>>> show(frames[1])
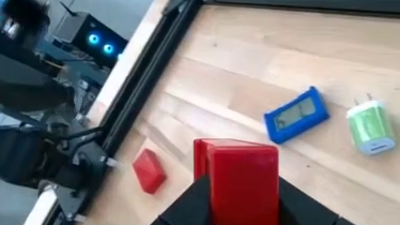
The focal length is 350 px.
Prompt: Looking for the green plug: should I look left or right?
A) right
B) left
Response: A

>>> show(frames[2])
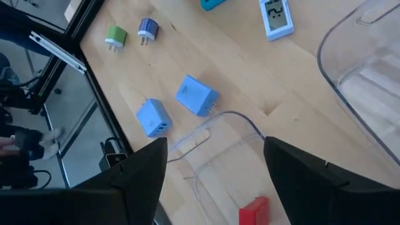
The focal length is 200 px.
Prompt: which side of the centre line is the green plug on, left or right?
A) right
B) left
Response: B

